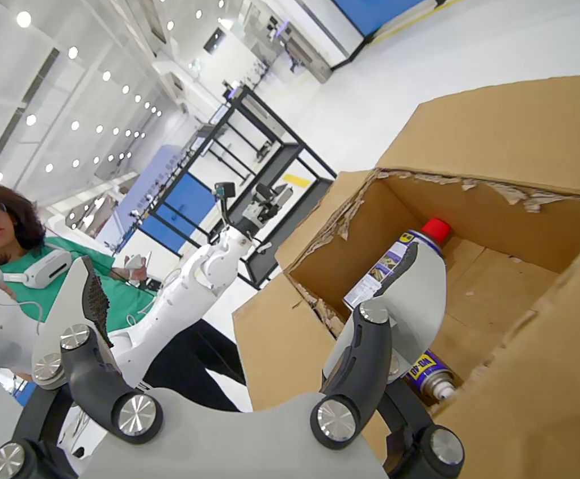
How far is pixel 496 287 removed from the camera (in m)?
0.392

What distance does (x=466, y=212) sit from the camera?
0.384 meters

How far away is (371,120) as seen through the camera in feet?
8.608

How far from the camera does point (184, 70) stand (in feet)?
16.259

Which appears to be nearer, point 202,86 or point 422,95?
point 422,95

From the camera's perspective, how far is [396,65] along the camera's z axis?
2.912 meters

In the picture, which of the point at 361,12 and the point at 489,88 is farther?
the point at 361,12

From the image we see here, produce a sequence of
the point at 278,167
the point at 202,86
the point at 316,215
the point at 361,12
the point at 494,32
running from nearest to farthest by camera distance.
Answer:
the point at 316,215, the point at 278,167, the point at 494,32, the point at 361,12, the point at 202,86

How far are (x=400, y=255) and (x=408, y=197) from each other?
97mm

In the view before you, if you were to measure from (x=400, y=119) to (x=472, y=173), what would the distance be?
87.54 inches

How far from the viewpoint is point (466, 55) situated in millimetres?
2049

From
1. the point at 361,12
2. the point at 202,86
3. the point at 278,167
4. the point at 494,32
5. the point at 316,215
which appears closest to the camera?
the point at 316,215

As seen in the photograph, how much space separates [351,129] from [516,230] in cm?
275.0

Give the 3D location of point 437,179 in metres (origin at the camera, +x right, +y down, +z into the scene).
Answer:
(0.176, -0.072, 0.362)

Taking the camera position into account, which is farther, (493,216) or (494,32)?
(494,32)

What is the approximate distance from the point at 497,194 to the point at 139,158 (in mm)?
6527

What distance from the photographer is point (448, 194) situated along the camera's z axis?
37.6 cm

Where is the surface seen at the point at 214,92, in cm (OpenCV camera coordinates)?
(-158.9, -292.7, 523.9)

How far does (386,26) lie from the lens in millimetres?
4014

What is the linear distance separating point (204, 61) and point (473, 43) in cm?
469.5

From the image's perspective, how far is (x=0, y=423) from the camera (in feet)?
0.766

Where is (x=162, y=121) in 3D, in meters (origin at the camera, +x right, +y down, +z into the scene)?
(-2.899, -2.567, 5.572)

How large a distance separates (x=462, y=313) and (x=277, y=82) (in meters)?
5.647
